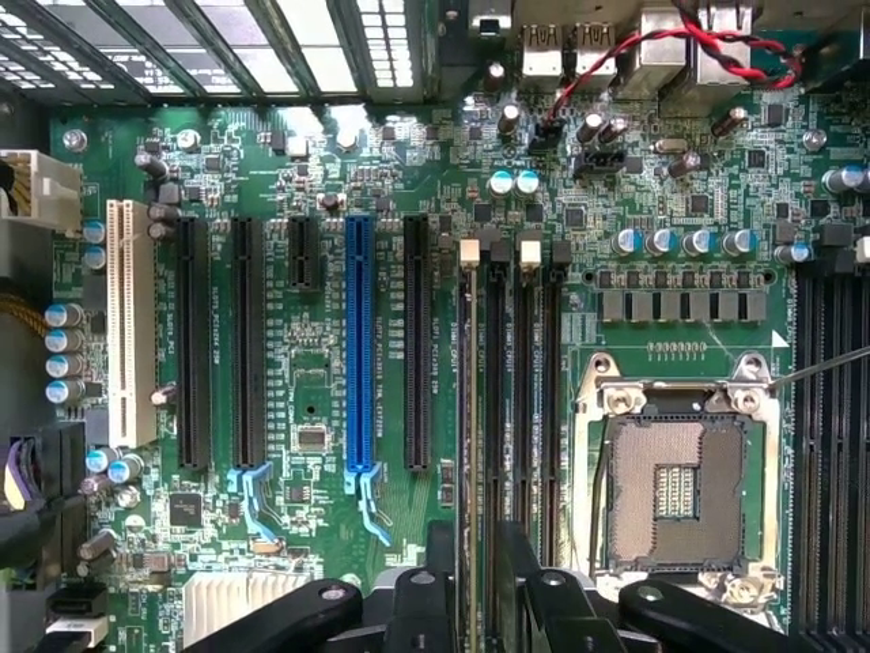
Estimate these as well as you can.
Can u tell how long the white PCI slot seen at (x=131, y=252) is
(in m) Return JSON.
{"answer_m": 0.085}
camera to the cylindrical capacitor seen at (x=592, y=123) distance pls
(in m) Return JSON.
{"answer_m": 0.184}
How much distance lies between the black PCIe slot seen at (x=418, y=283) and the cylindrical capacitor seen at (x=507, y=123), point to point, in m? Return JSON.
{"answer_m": 0.065}
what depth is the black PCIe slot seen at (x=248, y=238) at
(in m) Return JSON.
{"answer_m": 0.186}
